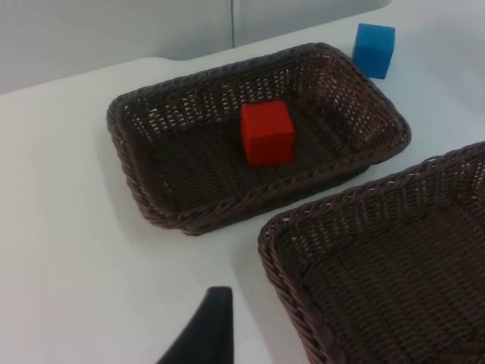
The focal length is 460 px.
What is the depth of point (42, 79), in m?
0.630
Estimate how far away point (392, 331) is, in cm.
9.1
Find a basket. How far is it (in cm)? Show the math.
Position in the image: (176, 132)
Edge pixels: (126, 176), (379, 91)
Apparent size = √((379 − 126)² + (176 − 91)²) = 267 px
Actual size ≈ 29.2 cm
Distance from the camera = focal length × actual size / apparent size = 460 × 29.2 / 267 = 50.3 cm
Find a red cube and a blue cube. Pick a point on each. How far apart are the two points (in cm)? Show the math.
Red cube: at (267, 127), depth ≈ 48.8 cm
Blue cube: at (374, 41), depth ≈ 61.0 cm
Difference in the image plane ≈ 19.3 cm
Depth difference = 61.0 − 48.8 = 12.2 cm
Distance = √(difference in the image plane² + depth difference²) = √(19.3² + 12.2²) = 22.8 cm
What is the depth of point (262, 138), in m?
0.484
